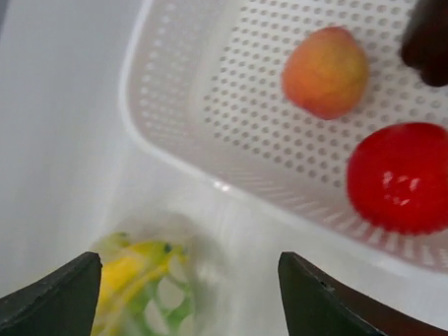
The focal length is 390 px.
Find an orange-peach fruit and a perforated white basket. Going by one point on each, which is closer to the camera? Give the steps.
Orange-peach fruit: at (327, 70), depth ≈ 28.1 cm
Perforated white basket: at (217, 33), depth ≈ 39.9 cm
Comparison: 28.1 < 39.9
Closer to the camera: orange-peach fruit
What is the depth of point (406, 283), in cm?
29.9
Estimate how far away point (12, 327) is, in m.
0.08
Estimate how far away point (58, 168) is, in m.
0.52
